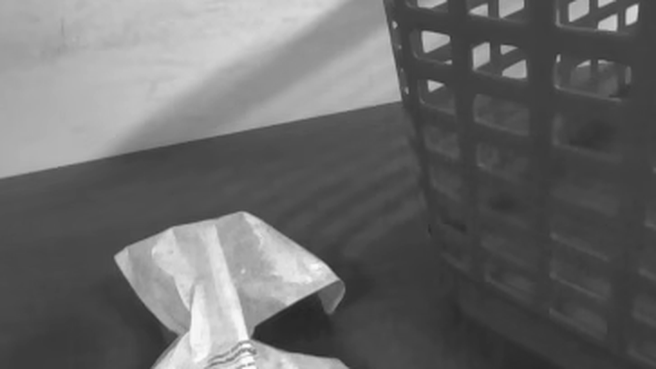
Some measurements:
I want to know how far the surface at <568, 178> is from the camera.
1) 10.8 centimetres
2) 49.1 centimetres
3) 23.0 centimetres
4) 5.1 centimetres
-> 3)
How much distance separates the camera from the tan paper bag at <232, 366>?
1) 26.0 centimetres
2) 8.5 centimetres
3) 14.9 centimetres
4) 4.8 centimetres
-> 1)
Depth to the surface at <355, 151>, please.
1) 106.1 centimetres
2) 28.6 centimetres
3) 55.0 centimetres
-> 3)
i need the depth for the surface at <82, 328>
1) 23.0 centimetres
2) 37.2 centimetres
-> 2)
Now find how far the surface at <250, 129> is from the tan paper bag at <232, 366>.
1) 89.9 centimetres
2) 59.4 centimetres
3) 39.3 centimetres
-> 3)
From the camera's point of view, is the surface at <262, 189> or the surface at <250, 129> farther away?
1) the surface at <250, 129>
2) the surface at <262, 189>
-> 1)
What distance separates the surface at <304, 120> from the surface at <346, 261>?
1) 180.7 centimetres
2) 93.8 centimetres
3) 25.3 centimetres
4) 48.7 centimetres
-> 3)
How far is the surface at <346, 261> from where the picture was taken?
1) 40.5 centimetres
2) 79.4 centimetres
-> 1)
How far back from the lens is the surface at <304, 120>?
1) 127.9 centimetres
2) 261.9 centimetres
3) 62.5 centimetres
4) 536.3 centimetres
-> 3)
